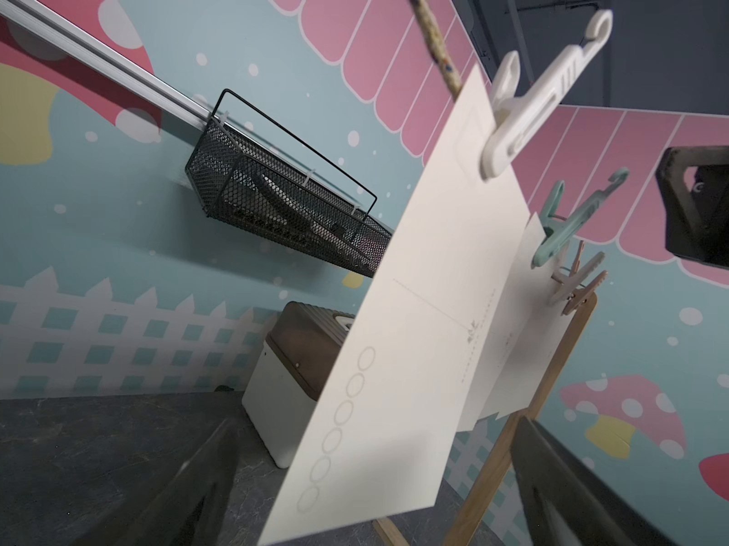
Operator: The spot at (55, 283) and the spot at (381, 303): which one is nearer to the camera? Answer in a sentence.
Robot: Between the spot at (55, 283) and the spot at (381, 303), the one more in the foreground is the spot at (381, 303).
Operator: From where this photo was taken, how far away is the spot at (109, 93) in centimetres? Answer in a sentence.
Robot: As far as I can tell, the spot at (109, 93) is 38.3 cm from the camera.
Operator: Of the spot at (582, 139) and the spot at (290, 125), which has the smaller depth? Answer in a sentence.
Robot: Looking at the spot at (582, 139) and the spot at (290, 125), the camera sits closer to the spot at (290, 125).
Operator: How far into the scene is the spot at (42, 511), counting from the camera in centimetres? Answer in a sentence.
Robot: In this image, the depth of the spot at (42, 511) is roughly 32.1 cm.
Operator: More than 10 cm between the camera and the spot at (47, 22)?
Robot: Yes.
